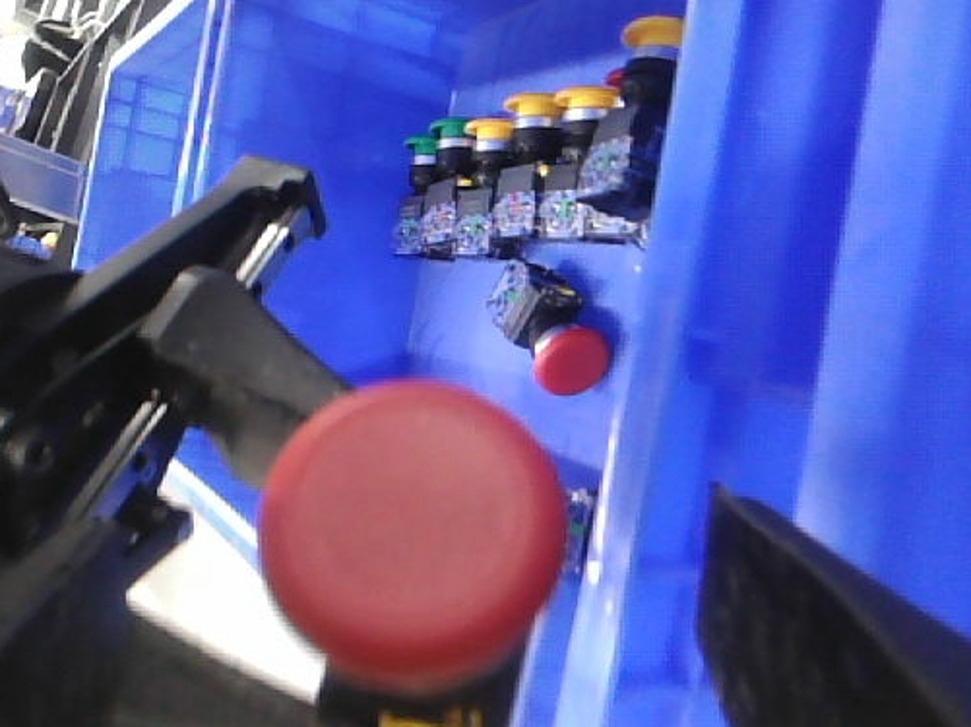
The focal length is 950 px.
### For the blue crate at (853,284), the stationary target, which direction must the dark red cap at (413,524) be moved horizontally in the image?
Right.

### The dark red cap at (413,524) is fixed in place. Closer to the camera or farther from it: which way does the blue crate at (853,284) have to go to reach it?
Closer.

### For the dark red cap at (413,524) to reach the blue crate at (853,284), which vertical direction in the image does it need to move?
Up.

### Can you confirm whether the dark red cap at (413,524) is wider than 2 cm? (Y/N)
Y.

